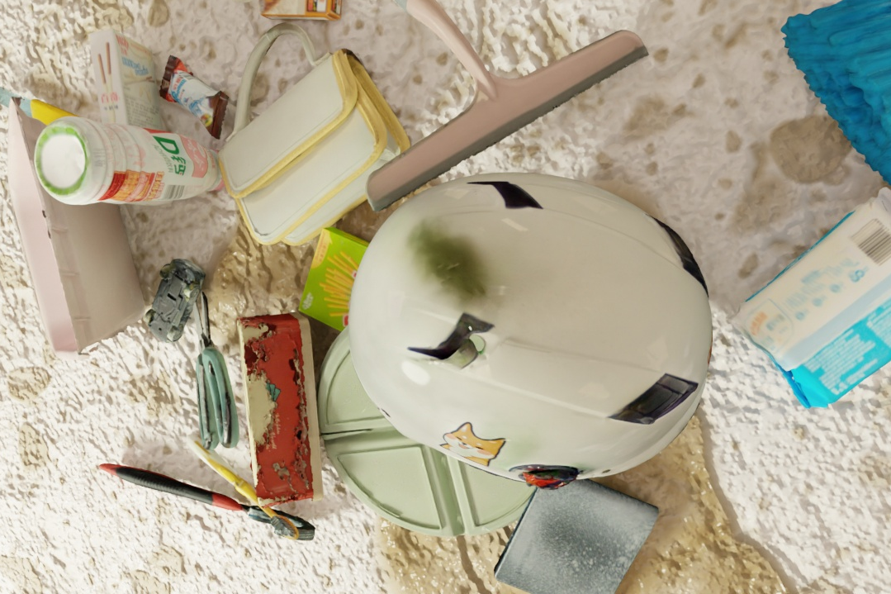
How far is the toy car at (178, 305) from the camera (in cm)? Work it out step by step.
Opposite edges: (188, 260), (161, 341)
True size ≈ 8.7 cm
Apparent size = √((188 − 161)² + (341 − 260)²) = 85 px
Focal length ≈ 760 px
Depth = focal length × true size / apparent size = 760 × 8.7 / 85 = 77.8 cm
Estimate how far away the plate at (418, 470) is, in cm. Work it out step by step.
Opposite edges: (323, 360), (514, 523)
True size ≈ 21.7 cm
Apparent size = √((514 − 323)² + (523 − 360)²) = 251 px
Depth = focal length × true size / apparent size = 760 × 21.7 / 251 = 65.7 cm
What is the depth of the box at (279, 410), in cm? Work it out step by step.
Opposite edges: (272, 314), (290, 501)
True size ≈ 17.2 cm
Apparent size = √((290 − 272)² + (501 − 314)²) = 188 px
Depth = focal length × true size / apparent size = 760 × 17.2 / 188 = 69.5 cm
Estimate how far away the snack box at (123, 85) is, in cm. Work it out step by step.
Opposite edges: (113, 30), (129, 125)
True size ≈ 9.3 cm
Apparent size = √((129 − 113)² + (125 − 30)²) = 96 px
Depth = focal length × true size / apparent size = 760 × 9.3 / 96 = 73.6 cm
